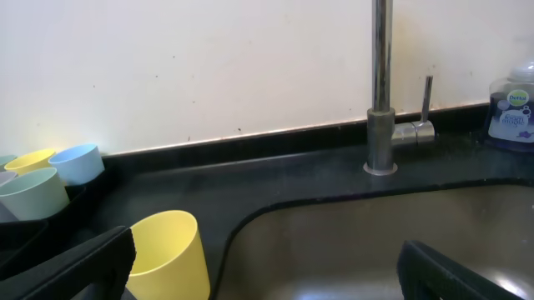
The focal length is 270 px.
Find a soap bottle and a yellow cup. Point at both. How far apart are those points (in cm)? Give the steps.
Soap bottle: pixel (509, 128), depth ≈ 39.2 cm
Yellow cup: pixel (169, 271), depth ≈ 21.0 cm
Gap across the image ≈ 44.4 cm
Depth gap = 39.2 - 21.0 = 18.2 cm
Total distance = √(gap across the image² + depth gap²) = √(44.4² + 18.2²) = 48.0 cm
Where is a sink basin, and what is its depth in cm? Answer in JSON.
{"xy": [314, 252], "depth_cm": 39.9}
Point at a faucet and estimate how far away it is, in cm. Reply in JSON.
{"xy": [388, 134], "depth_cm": 36.8}
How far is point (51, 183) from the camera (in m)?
0.395
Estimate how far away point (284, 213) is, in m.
0.371
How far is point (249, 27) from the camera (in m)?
0.421
